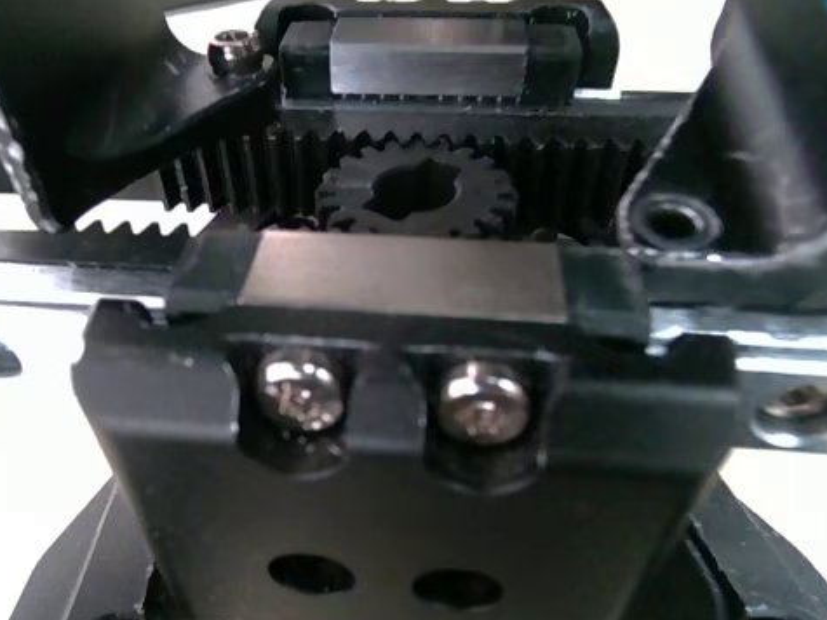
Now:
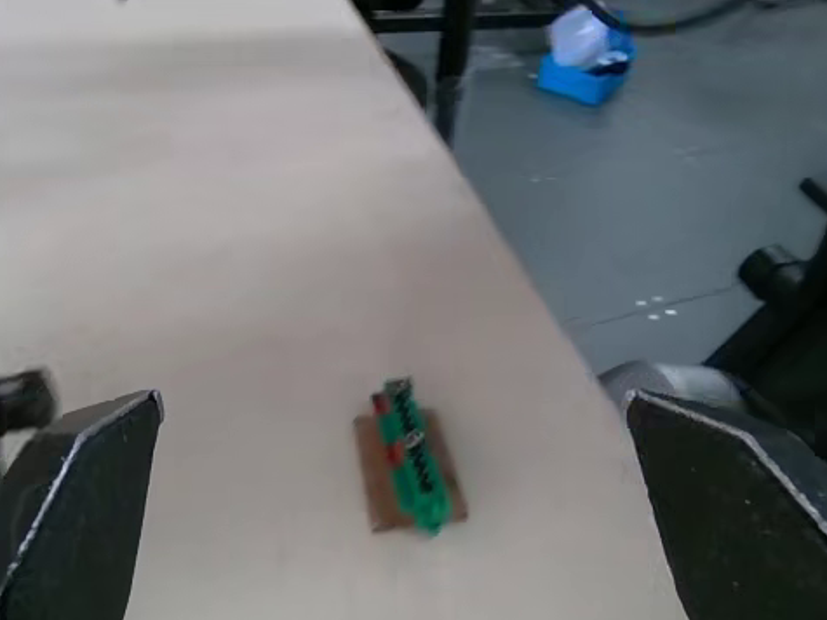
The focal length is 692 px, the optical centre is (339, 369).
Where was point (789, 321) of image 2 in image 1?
out of view
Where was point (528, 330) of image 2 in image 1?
out of view
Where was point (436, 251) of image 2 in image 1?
out of view
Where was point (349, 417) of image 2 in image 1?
out of view
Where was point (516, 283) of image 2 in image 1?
out of view
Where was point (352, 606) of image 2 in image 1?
out of view
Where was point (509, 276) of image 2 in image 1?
out of view
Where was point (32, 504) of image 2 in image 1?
on the gripper
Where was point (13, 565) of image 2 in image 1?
on the gripper
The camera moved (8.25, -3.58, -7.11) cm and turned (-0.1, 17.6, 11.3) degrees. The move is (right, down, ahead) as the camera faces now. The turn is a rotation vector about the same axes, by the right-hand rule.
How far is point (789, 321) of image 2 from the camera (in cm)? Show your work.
Same point in image 1: out of view, so can't triangulate
Depth by eye ≈ 53.2 cm
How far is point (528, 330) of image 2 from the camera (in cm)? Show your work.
Same point in image 1: out of view, so can't triangulate
Depth by eye ≈ 24.0 cm
